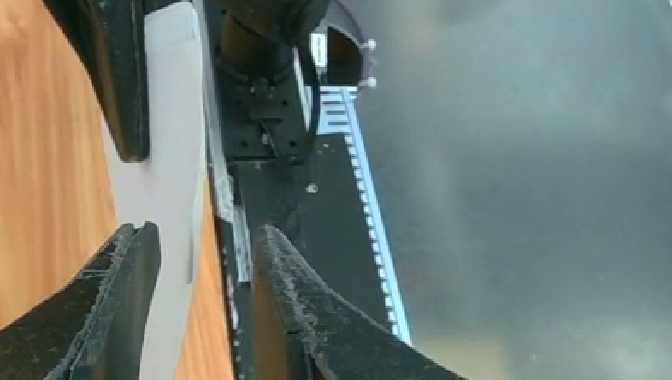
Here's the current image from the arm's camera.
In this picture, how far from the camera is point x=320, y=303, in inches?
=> 4.1 in
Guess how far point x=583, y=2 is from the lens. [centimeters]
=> 80.5 cm
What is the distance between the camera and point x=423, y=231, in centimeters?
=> 61.1 cm
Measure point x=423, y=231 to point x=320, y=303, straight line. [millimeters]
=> 512 mm
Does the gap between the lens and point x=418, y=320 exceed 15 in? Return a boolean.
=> true
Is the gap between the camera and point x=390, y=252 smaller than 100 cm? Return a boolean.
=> true
